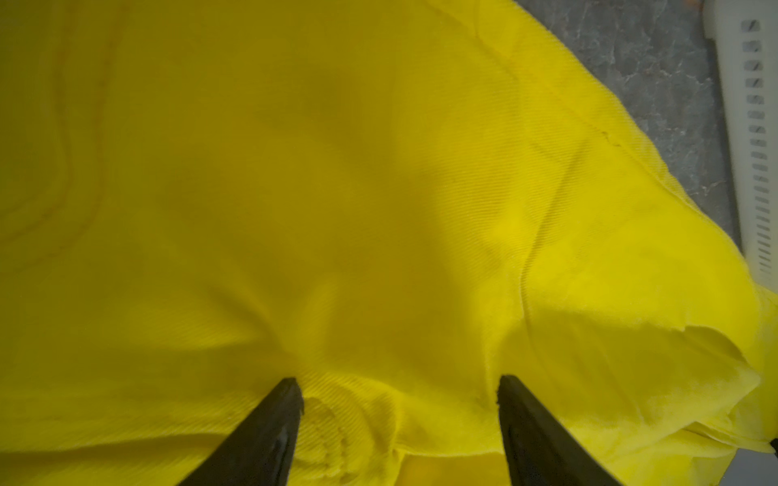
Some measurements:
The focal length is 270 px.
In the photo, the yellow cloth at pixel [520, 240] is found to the right of the gripper.
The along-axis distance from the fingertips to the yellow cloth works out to 4.7 centimetres.
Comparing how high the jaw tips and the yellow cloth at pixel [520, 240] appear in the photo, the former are lower.
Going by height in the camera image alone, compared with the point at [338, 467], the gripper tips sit higher.
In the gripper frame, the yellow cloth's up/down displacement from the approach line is 3.2 centimetres up.
